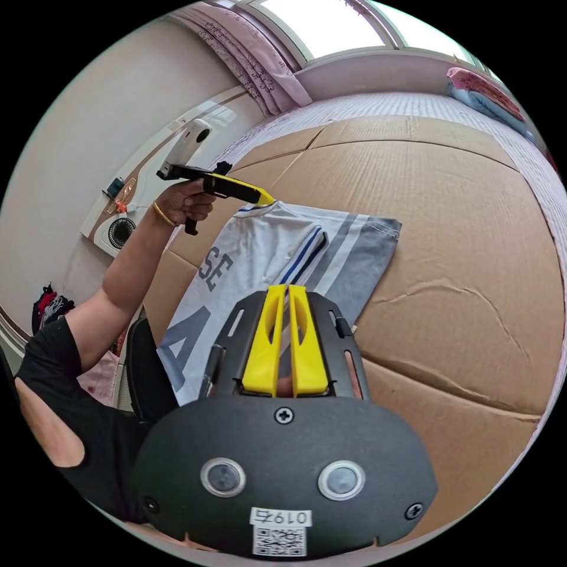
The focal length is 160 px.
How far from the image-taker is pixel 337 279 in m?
0.261

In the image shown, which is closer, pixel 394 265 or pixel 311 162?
pixel 394 265

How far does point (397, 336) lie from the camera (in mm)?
191

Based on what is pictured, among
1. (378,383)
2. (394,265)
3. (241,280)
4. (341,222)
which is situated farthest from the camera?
(241,280)

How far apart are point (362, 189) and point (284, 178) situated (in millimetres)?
338

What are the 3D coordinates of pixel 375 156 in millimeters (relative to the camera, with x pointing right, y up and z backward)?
(296, 412, -359)

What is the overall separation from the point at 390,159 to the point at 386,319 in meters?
0.468

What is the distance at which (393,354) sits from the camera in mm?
185

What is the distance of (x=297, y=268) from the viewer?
0.298 metres

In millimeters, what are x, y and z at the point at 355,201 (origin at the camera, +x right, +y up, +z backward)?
(177, 206, -328)

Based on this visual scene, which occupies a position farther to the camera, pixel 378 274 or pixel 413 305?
pixel 378 274

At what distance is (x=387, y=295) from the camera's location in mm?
221

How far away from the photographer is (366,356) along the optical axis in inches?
7.97

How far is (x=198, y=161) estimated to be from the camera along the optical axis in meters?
1.545

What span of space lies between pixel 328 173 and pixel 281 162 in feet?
1.202

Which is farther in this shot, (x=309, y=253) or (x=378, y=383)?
(x=309, y=253)

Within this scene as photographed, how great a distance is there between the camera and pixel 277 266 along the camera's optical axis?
13.11 inches

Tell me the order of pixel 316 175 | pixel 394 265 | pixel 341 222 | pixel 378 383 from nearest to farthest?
pixel 378 383 → pixel 394 265 → pixel 341 222 → pixel 316 175

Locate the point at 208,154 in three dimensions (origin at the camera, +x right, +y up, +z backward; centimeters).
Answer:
(-92.1, 174.4, -157.9)

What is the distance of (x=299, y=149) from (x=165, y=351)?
3.408 feet

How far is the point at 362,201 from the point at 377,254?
6.52 inches

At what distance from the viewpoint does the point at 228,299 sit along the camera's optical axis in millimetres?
389

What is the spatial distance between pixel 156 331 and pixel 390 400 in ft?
2.614
